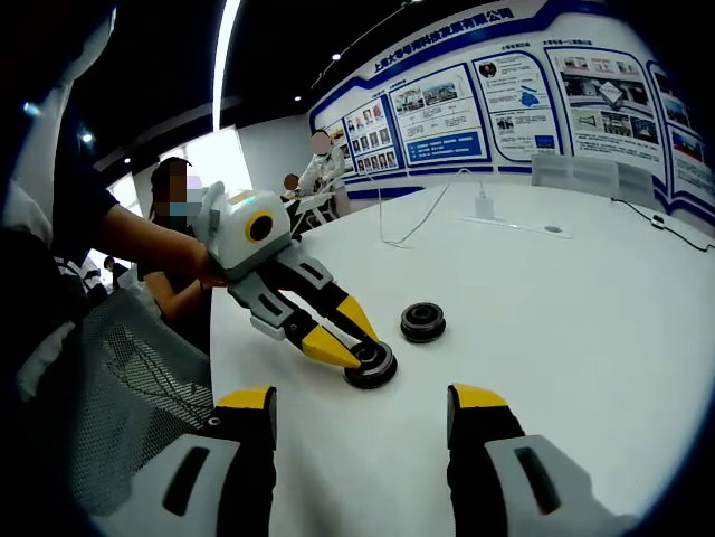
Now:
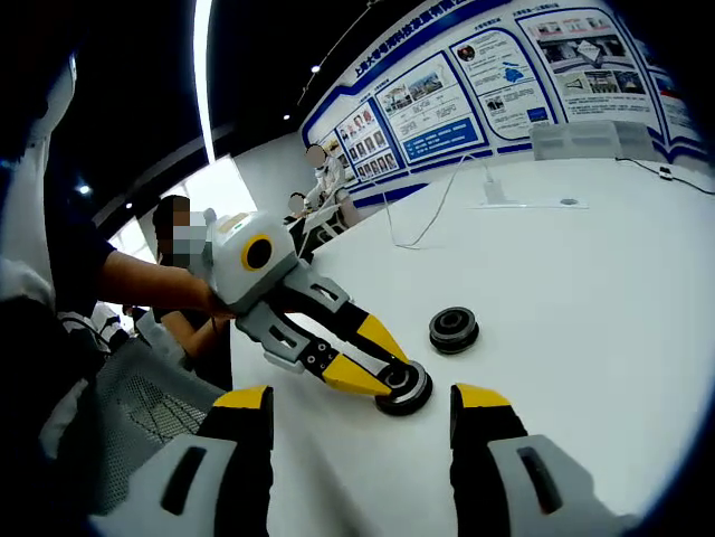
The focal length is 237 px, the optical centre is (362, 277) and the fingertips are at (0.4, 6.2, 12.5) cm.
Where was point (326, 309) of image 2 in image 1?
[312, 285]
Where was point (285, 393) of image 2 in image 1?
[261, 357]
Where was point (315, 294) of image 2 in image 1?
[303, 272]
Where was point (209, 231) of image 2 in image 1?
[218, 200]
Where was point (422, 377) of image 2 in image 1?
[389, 357]
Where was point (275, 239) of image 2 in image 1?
[276, 218]
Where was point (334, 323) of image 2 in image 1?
[317, 299]
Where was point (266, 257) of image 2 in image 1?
[266, 232]
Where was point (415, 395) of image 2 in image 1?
[380, 371]
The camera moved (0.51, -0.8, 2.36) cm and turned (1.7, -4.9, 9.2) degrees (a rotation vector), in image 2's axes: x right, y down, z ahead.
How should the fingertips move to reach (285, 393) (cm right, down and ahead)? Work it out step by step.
Same point in image 1: (261, 357)
Lens distortion: too large to triangulate
Estimated depth ≈ 22.3 cm
Right of the camera ≈ -8.2 cm
Down from the camera ≈ 12.4 cm
From the fingertips = (right, down, depth) − fingertips = (-8.2, 12.4, 22.3) − (0.4, 6.2, 12.5) = (-8.6, 6.2, 9.8) cm
Is that point where the fingertips would close? no
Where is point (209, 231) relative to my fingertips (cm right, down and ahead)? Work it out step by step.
Same point in image 1: (218, 200)
Lens distortion: noticeable, but triangulation still works here
With the camera's turn undone = (218, 200) rotated by (-1.7, 4.9, -9.2) degrees = (236, 232)
Disparity in x = 236 − 209 = 27 px
Pixels from centre = 236 − 362 = -126 px
Depth = (focal length × move right − pixels from centre × move ahead) ÷ disparity = (237 × 0.51 − (-126) × 2.36) ÷ 27 = (120.87 − (-297.36)) ÷ 27 = 418.23 ÷ 27 = 15.5 cm
Right of the camera ≈ -11.9 cm
Down from the camera ≈ -3.6 cm
From the fingertips = (right, down, depth) − fingertips = (-11.9, -3.6, 15.5) − (0.4, 6.2, 12.5) = (-12.3, -9.8, 3.0) cm
Is that point where the fingertips would close? no
